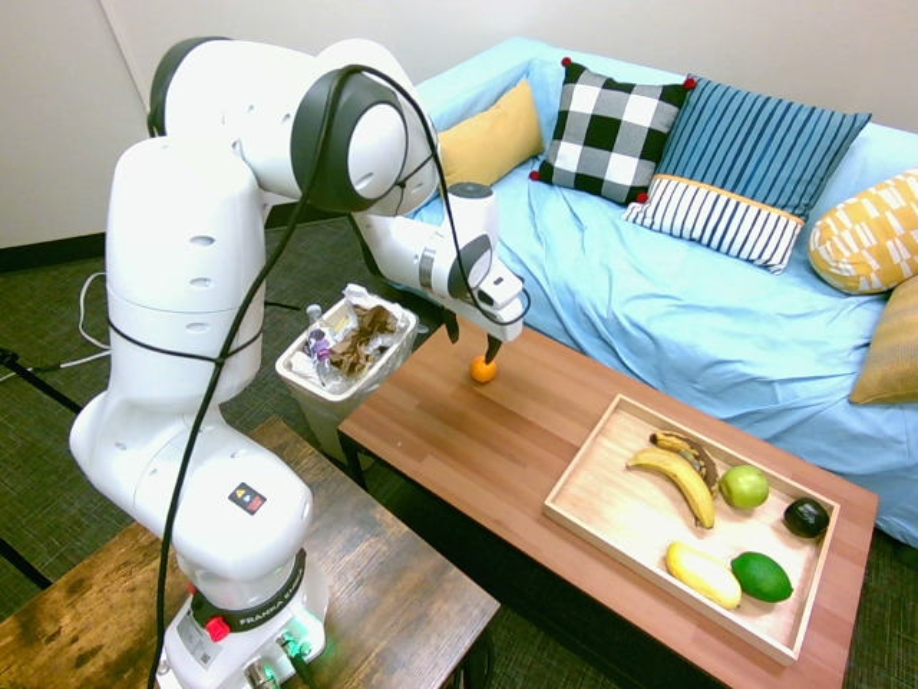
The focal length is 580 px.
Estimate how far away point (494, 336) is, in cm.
101.7
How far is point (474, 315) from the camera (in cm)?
100.8
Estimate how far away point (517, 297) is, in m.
0.955
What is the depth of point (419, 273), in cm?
82.8
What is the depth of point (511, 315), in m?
0.947
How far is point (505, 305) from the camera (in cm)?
93.0
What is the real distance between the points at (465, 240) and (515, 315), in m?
0.187
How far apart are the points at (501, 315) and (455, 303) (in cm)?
11.8
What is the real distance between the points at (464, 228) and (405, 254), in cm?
9.2
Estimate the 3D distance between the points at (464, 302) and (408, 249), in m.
0.207
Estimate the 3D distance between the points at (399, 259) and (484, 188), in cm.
16.7
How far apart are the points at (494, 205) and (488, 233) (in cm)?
4.1
